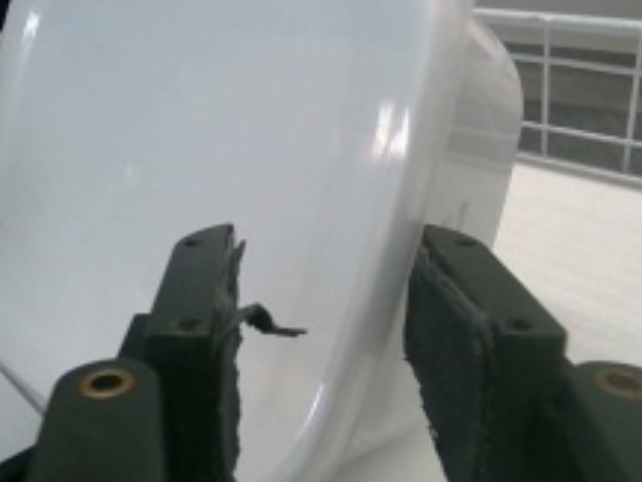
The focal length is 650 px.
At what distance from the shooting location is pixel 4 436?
0.44 m

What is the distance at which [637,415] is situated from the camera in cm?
6.8

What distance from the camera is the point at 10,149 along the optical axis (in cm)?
18.4

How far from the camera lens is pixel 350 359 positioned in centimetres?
13.1

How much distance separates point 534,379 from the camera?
0.08 m

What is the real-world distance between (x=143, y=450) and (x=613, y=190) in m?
0.19

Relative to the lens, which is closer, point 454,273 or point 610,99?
point 454,273

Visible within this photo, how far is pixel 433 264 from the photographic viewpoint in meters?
0.10

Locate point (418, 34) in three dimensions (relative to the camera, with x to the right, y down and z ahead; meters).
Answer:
(0.018, -0.038, 0.120)

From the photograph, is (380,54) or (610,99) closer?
(380,54)

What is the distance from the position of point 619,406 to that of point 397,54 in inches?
2.97

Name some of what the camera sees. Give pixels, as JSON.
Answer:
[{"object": "container", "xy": [235, 122]}]

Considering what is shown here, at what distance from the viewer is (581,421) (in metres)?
0.07

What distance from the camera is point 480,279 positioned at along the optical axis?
0.09 meters

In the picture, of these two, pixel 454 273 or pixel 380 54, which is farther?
pixel 380 54

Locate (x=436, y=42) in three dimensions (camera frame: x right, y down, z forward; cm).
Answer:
(2.1, -3.6, 11.9)

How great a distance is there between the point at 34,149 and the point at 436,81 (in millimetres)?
123
